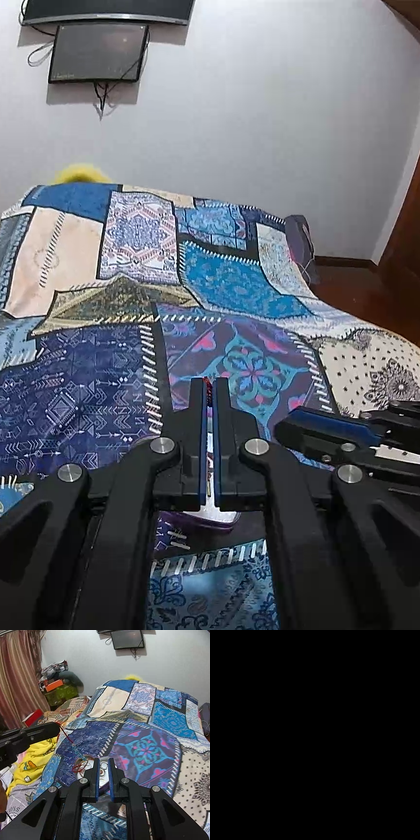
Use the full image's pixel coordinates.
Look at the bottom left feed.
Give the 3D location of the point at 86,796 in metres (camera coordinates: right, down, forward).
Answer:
(-0.014, 0.047, 0.065)

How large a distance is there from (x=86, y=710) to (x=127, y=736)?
0.37 metres

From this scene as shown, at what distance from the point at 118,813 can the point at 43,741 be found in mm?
499

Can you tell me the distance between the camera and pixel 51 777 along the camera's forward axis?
27.9cm

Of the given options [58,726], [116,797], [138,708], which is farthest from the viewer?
[138,708]

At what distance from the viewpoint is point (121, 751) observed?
26.4 cm

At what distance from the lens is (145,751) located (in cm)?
24.1

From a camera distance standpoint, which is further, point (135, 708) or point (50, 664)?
point (50, 664)

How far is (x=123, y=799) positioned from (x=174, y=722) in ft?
1.74

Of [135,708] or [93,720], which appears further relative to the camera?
[135,708]

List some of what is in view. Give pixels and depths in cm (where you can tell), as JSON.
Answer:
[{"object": "small metal ring", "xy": [103, 765]}, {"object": "red cord bracelet", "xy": [77, 750]}, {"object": "white heart-shaped dish", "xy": [103, 777], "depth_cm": 19.9}, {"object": "patchwork bedspread", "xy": [145, 746], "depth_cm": 24.9}]

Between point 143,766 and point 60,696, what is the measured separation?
5.171 feet

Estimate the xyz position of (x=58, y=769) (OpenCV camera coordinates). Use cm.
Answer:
(-14.3, 10.5, 27.0)

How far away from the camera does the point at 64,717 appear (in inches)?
34.35

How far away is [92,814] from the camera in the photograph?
0.15 metres

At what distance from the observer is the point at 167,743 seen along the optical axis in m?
0.25

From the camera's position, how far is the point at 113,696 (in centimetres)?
61.0

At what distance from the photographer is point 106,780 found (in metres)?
0.19
